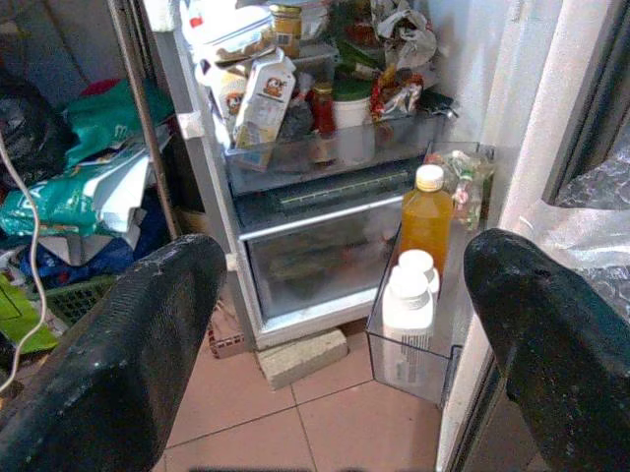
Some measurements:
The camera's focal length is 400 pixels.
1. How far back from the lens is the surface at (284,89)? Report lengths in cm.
70.7 cm
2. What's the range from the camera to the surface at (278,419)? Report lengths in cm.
83.3 cm
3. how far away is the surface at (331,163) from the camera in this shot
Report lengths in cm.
81.3 cm
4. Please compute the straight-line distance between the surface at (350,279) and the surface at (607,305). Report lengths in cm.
82.3 cm
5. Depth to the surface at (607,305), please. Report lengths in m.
0.068 m
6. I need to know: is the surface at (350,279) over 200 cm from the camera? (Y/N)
N
